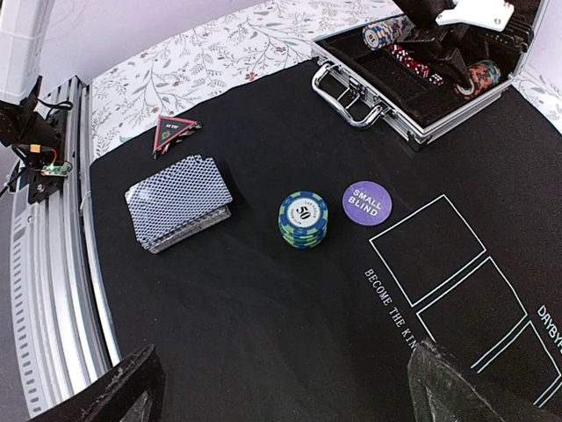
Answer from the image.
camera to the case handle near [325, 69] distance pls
Approx. 13.4 in.
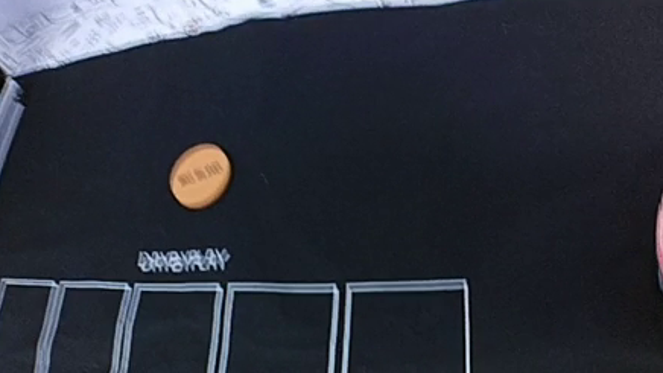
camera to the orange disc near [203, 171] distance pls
Approx. 14.4 in.
